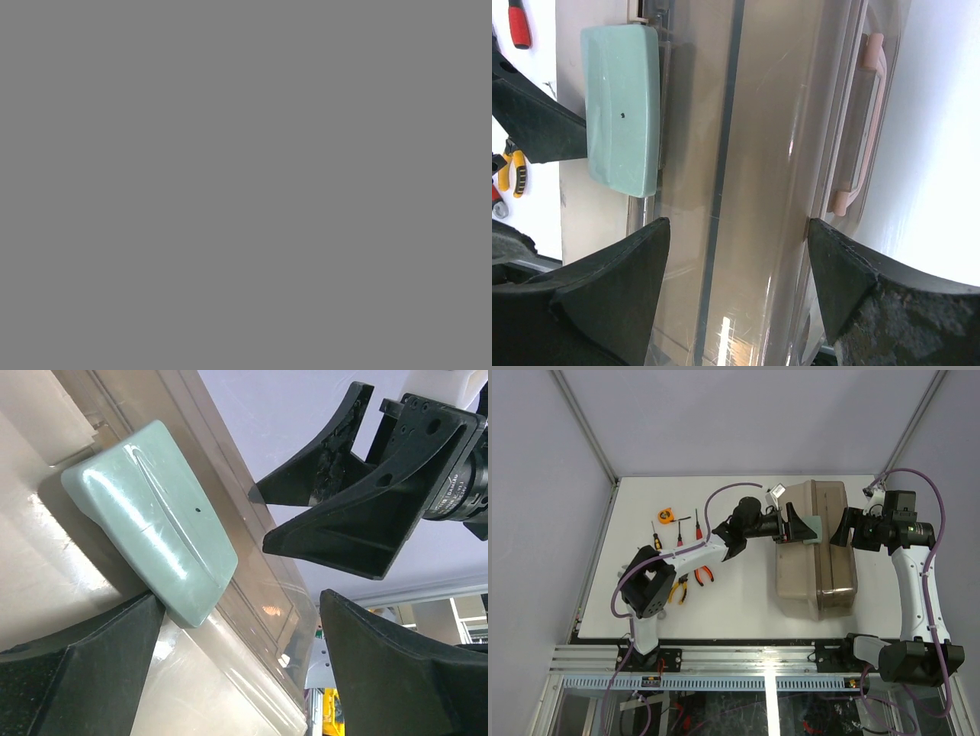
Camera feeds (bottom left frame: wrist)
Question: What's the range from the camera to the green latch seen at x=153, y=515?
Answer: 4.8 in

